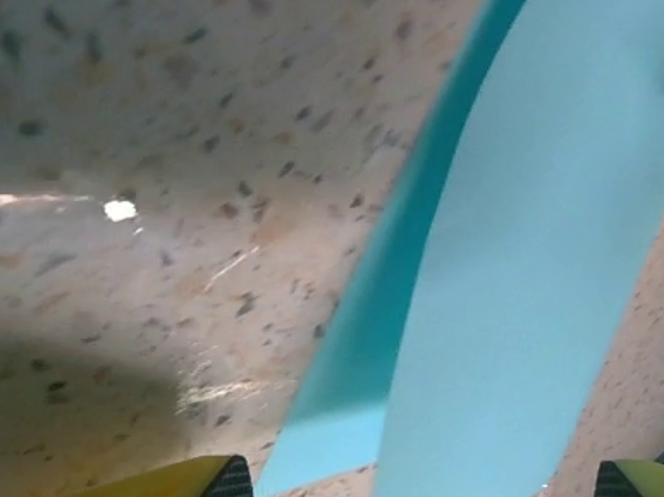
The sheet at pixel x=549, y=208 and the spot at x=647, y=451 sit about 295 mm from each other.
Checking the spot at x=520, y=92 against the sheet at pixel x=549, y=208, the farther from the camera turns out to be the sheet at pixel x=549, y=208.
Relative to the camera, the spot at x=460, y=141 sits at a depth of 99 mm.
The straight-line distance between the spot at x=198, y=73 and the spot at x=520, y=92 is 54 mm.
